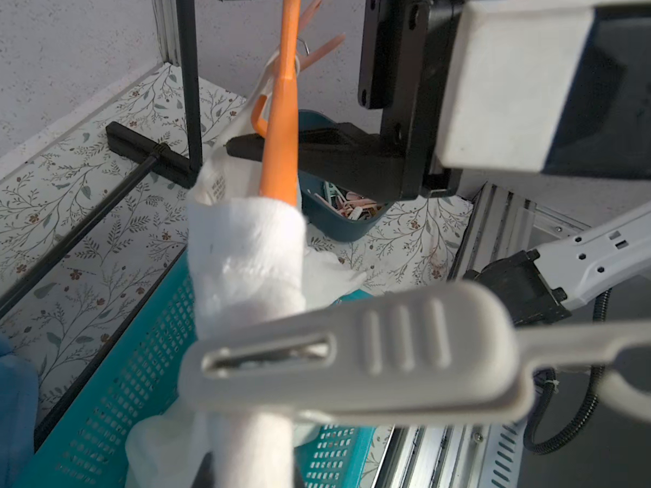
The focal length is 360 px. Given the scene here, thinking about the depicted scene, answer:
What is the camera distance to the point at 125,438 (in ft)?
1.15

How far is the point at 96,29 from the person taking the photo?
2.023 feet

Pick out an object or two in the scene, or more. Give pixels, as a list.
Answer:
- whitish-grey plastic clothespin (351, 359)
- peach plastic clothespin (319, 53)

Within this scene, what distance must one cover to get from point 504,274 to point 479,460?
213mm

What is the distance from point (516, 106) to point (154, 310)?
1.184 feet

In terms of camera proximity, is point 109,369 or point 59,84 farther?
point 59,84

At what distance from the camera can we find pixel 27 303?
425 millimetres

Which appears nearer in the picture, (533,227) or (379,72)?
(379,72)

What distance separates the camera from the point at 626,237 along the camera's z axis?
1.451ft

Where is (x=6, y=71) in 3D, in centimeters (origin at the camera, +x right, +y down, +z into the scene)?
(-49.0, -25.1, 49.2)

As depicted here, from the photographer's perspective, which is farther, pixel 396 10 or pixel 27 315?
pixel 27 315

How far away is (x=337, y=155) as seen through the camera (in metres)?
0.16

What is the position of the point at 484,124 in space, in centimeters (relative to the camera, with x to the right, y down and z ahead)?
(3.3, -2.4, 8.8)

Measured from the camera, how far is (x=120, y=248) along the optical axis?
19.84 inches

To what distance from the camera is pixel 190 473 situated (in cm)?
27.3

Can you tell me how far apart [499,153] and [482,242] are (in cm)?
62.5

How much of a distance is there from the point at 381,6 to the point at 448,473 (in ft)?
1.56

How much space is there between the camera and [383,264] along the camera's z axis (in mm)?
607
